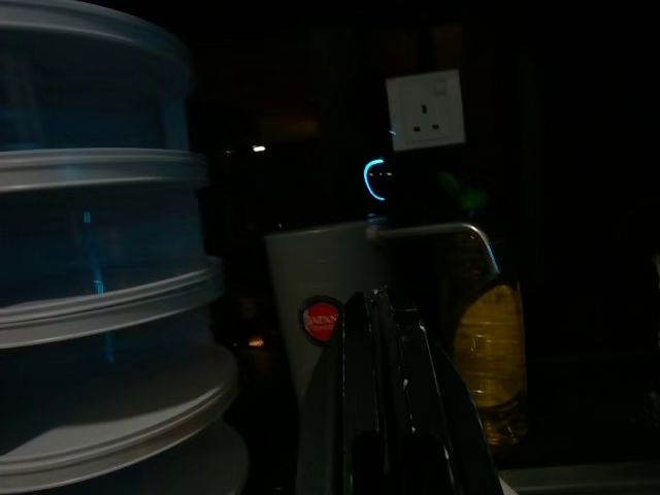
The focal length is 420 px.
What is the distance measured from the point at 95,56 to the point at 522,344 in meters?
0.459

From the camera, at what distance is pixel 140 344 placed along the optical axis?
1.470ft

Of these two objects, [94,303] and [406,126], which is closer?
[94,303]

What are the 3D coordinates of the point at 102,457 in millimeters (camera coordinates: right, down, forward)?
(-158, 147, 284)

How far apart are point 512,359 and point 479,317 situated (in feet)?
0.179

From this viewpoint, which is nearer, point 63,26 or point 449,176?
point 63,26

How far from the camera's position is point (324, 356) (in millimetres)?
84

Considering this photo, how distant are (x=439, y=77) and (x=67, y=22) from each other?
1.155 feet

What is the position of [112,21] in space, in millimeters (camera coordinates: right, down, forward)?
(-153, -154, 290)

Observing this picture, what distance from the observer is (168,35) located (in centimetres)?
33.0

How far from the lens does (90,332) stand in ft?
0.911

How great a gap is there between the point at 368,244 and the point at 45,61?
28.3 centimetres

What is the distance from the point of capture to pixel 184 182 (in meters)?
0.333

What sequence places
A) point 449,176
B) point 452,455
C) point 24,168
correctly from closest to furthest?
point 452,455 < point 24,168 < point 449,176

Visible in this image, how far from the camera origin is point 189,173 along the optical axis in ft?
1.102

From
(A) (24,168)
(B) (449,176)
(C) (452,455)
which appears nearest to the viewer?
(C) (452,455)

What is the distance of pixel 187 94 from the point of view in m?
0.420

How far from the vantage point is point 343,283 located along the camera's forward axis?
36.6 centimetres

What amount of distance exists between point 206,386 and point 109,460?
0.091 metres

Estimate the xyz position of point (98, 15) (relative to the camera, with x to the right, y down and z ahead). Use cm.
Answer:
(-16.0, -15.4, 28.4)

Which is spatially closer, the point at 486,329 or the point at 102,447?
the point at 102,447

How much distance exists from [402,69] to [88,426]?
448 millimetres

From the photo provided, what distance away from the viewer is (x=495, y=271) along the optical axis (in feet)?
0.972
